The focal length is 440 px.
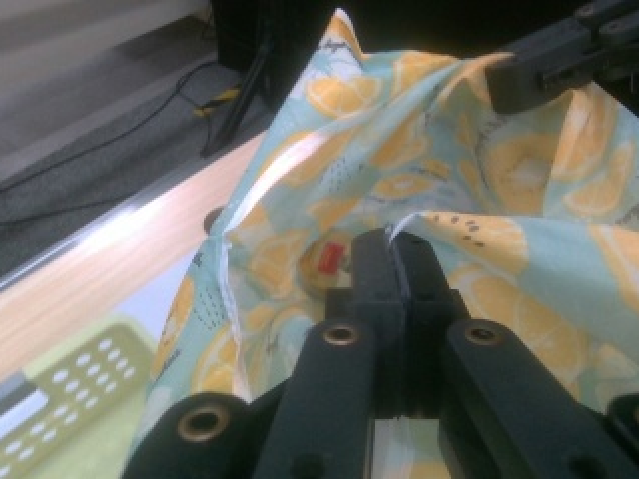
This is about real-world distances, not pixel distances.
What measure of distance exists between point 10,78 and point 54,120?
288 millimetres

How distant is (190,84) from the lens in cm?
175.2

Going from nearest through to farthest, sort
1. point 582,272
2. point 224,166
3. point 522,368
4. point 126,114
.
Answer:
point 522,368 → point 582,272 → point 224,166 → point 126,114

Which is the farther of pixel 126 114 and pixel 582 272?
pixel 126 114

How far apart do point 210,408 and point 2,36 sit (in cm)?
154.7

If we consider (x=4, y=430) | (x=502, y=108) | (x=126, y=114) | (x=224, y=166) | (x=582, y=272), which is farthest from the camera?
(x=126, y=114)

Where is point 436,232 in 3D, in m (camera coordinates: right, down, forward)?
(0.033, -0.002, 0.119)

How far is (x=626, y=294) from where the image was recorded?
10.2 cm

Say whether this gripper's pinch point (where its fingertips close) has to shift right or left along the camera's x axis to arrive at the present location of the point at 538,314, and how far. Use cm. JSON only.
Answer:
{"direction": "right", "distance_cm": 4.7}

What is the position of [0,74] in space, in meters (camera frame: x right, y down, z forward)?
(-0.891, -0.463, 1.266)

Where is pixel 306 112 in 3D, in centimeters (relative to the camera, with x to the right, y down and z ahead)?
(-0.5, -5.3, 18.1)

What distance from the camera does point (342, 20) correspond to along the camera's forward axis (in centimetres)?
20.3

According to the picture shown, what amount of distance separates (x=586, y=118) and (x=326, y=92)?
110 mm

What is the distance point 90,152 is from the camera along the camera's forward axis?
1.484 metres

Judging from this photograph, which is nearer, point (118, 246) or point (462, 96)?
point (462, 96)

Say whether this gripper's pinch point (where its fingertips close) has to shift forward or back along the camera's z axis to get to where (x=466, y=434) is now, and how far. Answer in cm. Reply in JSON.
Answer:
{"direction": "back", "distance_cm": 4.6}

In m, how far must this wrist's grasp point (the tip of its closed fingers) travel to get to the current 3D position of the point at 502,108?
0.111

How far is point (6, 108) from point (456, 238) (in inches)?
75.54

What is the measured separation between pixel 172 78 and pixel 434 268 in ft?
6.235

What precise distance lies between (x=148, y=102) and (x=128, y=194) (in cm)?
47.1

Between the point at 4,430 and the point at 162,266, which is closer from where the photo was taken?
the point at 4,430

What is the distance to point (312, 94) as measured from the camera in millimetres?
185

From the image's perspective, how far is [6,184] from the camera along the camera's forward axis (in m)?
1.369

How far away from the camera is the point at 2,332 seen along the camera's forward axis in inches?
15.52

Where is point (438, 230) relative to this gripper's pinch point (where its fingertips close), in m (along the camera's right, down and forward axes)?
(0.016, -0.010, 0.005)

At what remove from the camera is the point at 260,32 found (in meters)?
1.397

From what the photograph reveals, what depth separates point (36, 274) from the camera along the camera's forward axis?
0.434 meters
